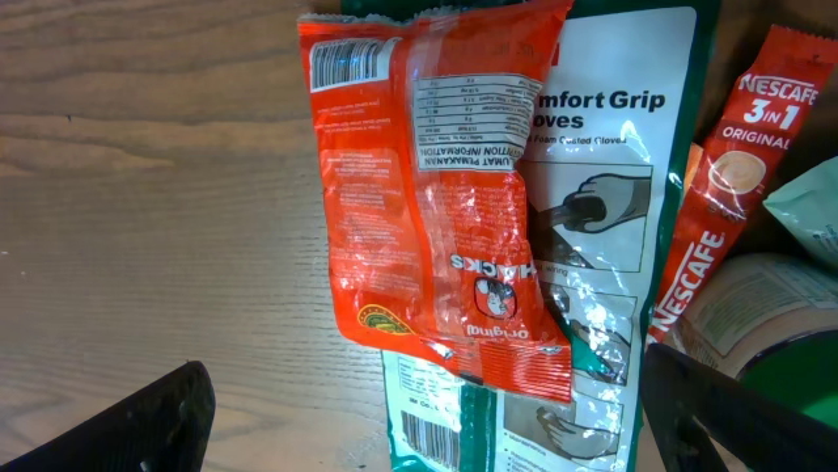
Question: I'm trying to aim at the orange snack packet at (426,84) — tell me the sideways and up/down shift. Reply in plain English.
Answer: Needs 0.1 inches to the right and 2.3 inches up to point at the orange snack packet at (426,84).

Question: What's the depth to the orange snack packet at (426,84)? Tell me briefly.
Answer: 5.6 inches or so.

